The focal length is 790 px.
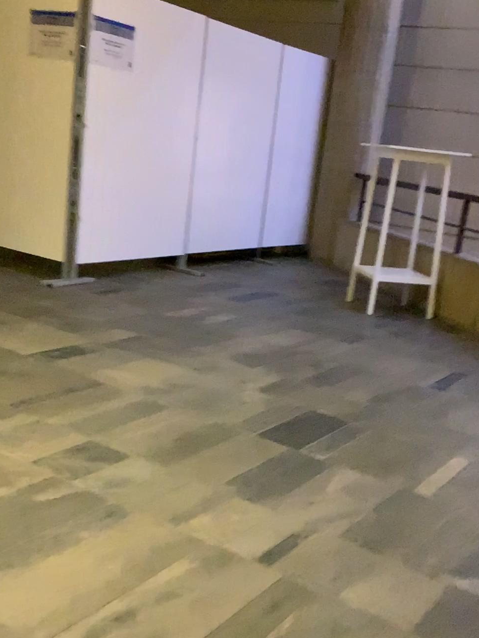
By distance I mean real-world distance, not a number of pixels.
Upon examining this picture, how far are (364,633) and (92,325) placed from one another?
283 centimetres

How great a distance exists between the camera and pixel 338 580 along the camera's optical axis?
2071mm

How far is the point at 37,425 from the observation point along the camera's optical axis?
2885 mm

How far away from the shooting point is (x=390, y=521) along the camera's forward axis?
8.03ft

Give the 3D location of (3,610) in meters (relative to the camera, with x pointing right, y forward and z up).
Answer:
(-0.53, 1.80, -0.66)

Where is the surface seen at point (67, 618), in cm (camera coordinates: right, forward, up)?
(-39, 179, -68)

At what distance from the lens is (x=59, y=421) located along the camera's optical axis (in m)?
2.94

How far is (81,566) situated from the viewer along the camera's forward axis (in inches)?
79.1

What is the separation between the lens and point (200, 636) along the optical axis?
1.78 m

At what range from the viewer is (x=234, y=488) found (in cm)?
256

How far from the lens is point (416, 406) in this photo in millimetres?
3615

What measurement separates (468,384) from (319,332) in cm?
105

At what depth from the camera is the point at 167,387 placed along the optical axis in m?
3.47

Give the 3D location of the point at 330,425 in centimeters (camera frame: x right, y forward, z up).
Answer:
(38, 326, -44)
